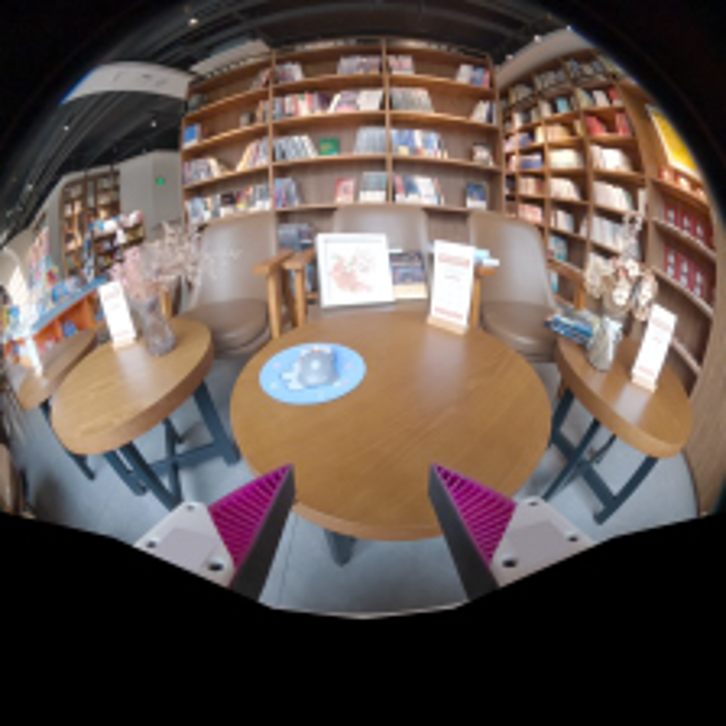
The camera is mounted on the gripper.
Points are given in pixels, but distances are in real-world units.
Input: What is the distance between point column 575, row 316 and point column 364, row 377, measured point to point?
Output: Roughly 29.8 in.
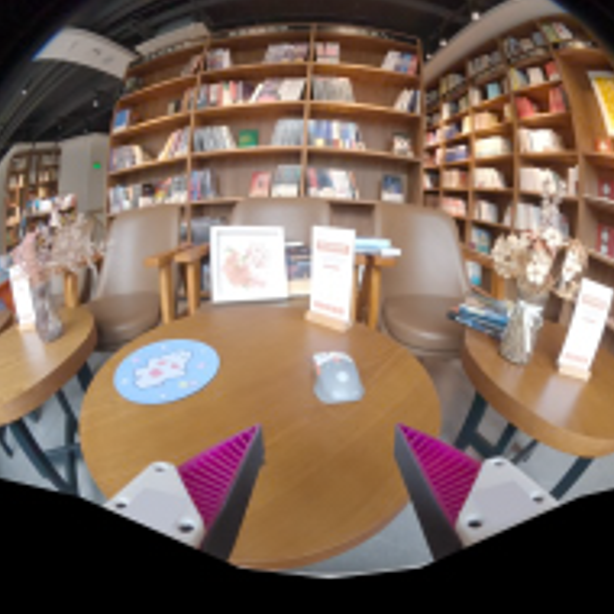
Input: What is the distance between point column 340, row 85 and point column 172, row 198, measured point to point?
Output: Roughly 60.4 in.
